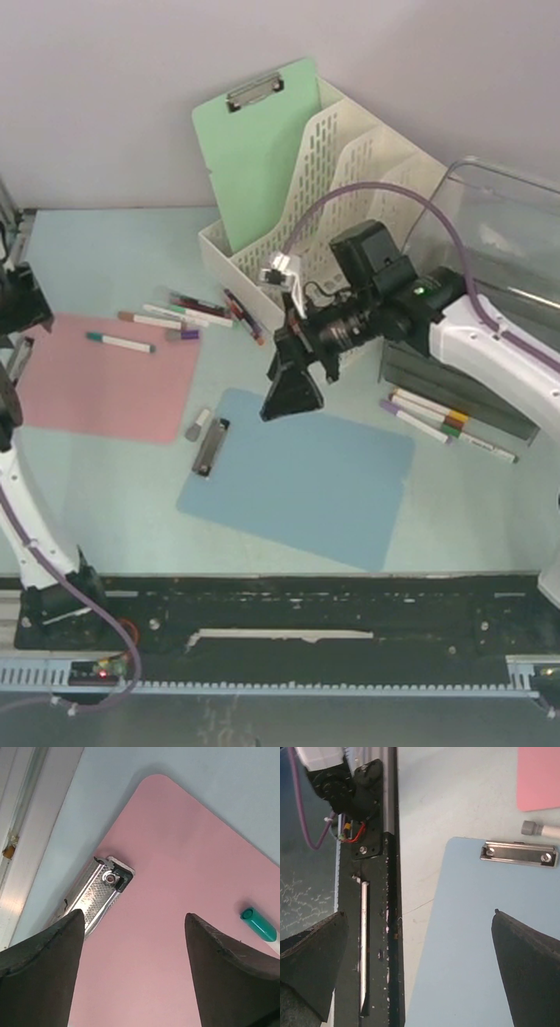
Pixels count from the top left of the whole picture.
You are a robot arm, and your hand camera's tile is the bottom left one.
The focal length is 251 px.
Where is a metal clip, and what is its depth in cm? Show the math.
Pixel: (98, 893)
Edges: (76, 879), (111, 905)
Span in pixels = sqrt((111 - 76)^2 + (905 - 879)^2) = 44 px
Physical span: about 3.1 cm
Depth = focal length * physical span / span in pixels = 251 * 3.1 / 44 = 17.7 cm
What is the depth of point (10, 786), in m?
0.166
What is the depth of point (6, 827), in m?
0.176
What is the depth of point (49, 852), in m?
0.166
